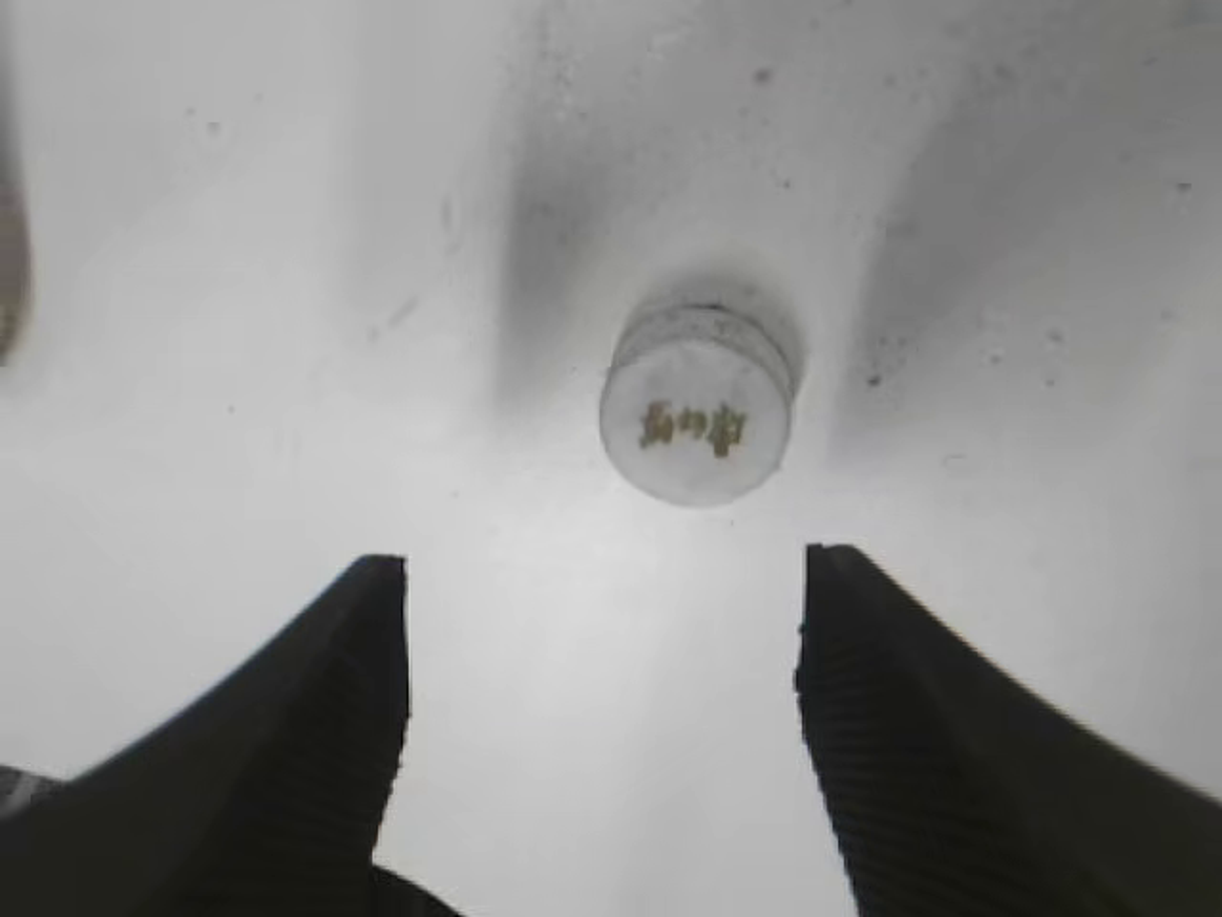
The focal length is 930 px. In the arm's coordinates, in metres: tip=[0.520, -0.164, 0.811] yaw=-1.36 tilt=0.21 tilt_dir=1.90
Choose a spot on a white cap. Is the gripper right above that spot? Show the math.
White cap: at (697, 400)
Going straight down, the gripper lands at: (647, 485)
Offset right in the picture: about 0.008 m
Offset up in the picture: about 0.021 m
Picture right, in the arm's axes = (cos(yaw), sin(yaw)) = (cos(-1.36), sin(-1.36)) = (0.209, -0.978)
Picture up, in the arm's axes = (-sin(yaw), cos(yaw)) = (0.978, 0.209)
Move = offset right * picture right + offset up * picture up = 0.008 * (0.209, -0.978) + 0.021 * (0.978, 0.209) = (0.022, -0.003) m
Goal = tip + move = (0.520, -0.164) + (0.022, -0.003) = (0.542, -0.167) m
Distance to move = sqrt(0.022^2 + (-0.003)^2) = 0.022 m
Lined up (within 0.02 m)? 0.022 >= 0.02, so no
